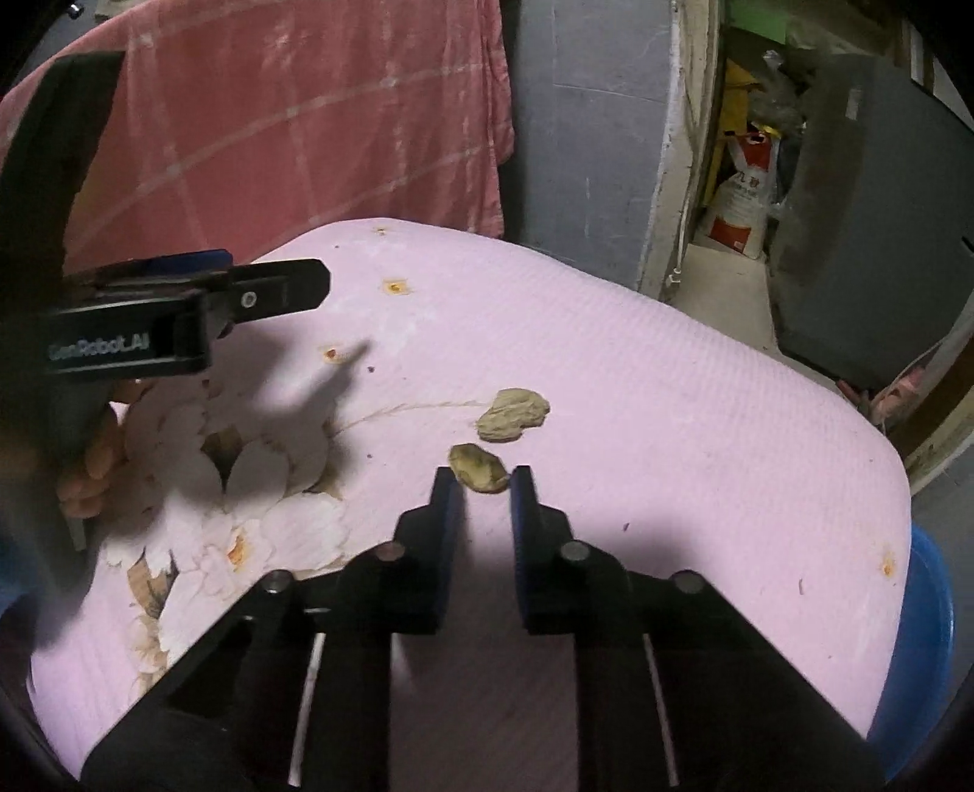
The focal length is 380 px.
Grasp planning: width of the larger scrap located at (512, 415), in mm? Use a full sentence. The span of the larger scrap located at (512, 415) from edge to edge is 16 millimetres.
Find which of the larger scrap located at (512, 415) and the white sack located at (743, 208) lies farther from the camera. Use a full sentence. From the camera's viewpoint, the farther of the larger scrap located at (512, 415) and the white sack located at (743, 208) is the white sack.
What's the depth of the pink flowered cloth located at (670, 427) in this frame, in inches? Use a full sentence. The distance from the camera to the pink flowered cloth located at (670, 427) is 5.1 inches.
